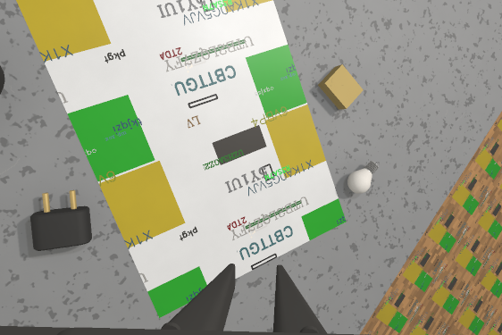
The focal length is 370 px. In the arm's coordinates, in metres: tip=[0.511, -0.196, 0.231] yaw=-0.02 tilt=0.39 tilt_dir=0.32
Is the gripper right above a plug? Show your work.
Plug: at (61, 225)
Where the gripper would land: (187, 189)
Error right in the image ≈ -0.100 m
Error up in the image ≈ -0.023 m
Image right, in the arm's axes = (cos(yaw), sin(yaw)) = (cos(-0.02), sin(-0.02)) = (1.000, -0.020)
Image up, in the arm's axes = (-sin(yaw), cos(yaw)) = (0.020, 1.000)
Move = error right × image right + error up × image up = -0.100 × (1.000, -0.020) + (-0.023) × (0.020, 1.000) = (-0.100, -0.021) m
Goal = tip + move = (0.511, -0.196) + (-0.100, -0.021) = (0.411, -0.217) m
Distance to move = √((-0.100)² + (-0.021)²) = 0.102 m
Lined up (within 0.02 m)? 0.102 ≥ 0.02, so no
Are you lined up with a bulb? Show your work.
Bulb: at (362, 178)
Where the gripper would land: (187, 189)
Error right in the image ≈ 0.175 m
Error up in the image ≈ 0.010 m
Image right, in the arm's axes = (cos(yaw), sin(yaw)) = (cos(-0.02), sin(-0.02)) = (1.000, -0.020)
Image up, in the arm's axes = (-sin(yaw), cos(yaw)) = (0.020, 1.000)
Move = error right × image right + error up × image up = 0.175 × (1.000, -0.020) + 0.010 × (0.020, 1.000) = (0.175, 0.007) m
Goal = tip + move = (0.511, -0.196) + (0.175, 0.007) = (0.686, -0.189) m
Distance to move = √(0.175² + 0.007²) = 0.175 m
Lined up (within 0.02 m)? 0.175 ≥ 0.02, so no
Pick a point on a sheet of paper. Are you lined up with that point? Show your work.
Sheet of paper: at (188, 116)
Where the gripper would land: (187, 189)
Error right in the image ≈ 0.000 m
Error up in the image ≈ 0.068 m
Image right, in the arm's axes = (cos(yaw), sin(yaw)) = (cos(-0.02), sin(-0.02)) = (1.000, -0.020)
Image up, in the arm's axes = (-sin(yaw), cos(yaw)) = (0.020, 1.000)
Move = error right × image right + error up × image up = 0.000 × (1.000, -0.020) + 0.068 × (0.020, 1.000) = (0.001, 0.068) m
Goal = tip + move = (0.511, -0.196) + (0.001, 0.068) = (0.512, -0.128) m
Distance to move = √(0.001² + 0.068²) = 0.068 m
Lined up (within 0.02 m)? 0.068 ≥ 0.02, so no
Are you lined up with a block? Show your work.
Block: at (340, 87)
Where the gripper would land: (187, 189)
Error right in the image ≈ 0.149 m
Error up in the image ≈ 0.104 m
Image right, in the arm's axes = (cos(yaw), sin(yaw)) = (cos(-0.02), sin(-0.02)) = (1.000, -0.020)
Image up, in the arm's axes = (-sin(yaw), cos(yaw)) = (0.020, 1.000)
Move = error right × image right + error up × image up = 0.149 × (1.000, -0.020) + 0.104 × (0.020, 1.000) = (0.151, 0.101) m
Goal = tip + move = (0.511, -0.196) + (0.151, 0.101) = (0.662, -0.095) m
Distance to move = √(0.151² + 0.101²) = 0.182 m
Lined up (within 0.02 m)? 0.182 ≥ 0.02, so no
